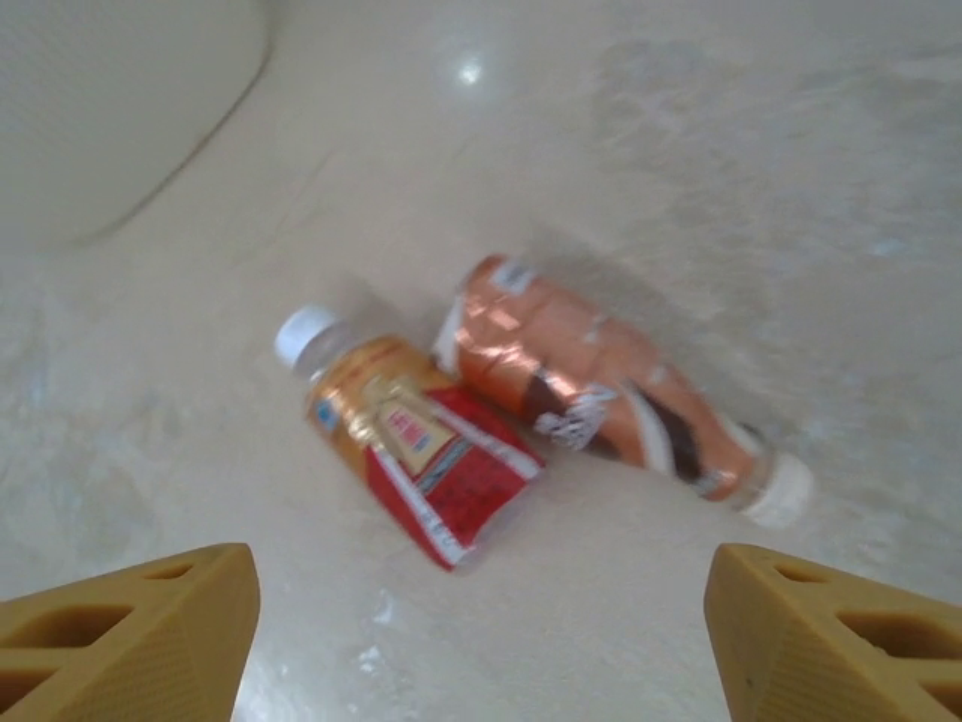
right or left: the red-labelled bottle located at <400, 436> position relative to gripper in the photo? Left
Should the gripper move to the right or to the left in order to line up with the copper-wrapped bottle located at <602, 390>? Right
